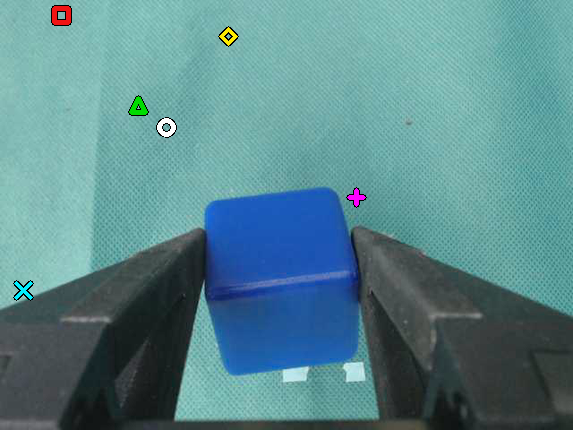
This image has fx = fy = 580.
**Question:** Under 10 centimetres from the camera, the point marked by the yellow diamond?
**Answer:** No.

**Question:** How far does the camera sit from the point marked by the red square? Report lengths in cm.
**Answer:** 24

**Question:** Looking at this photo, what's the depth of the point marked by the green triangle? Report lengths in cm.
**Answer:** 23

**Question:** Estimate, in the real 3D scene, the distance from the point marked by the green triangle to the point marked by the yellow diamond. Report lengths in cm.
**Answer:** 5

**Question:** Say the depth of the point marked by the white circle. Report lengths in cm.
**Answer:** 23

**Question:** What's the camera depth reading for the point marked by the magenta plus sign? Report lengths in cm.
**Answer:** 22

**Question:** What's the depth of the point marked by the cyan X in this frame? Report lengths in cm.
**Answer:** 21

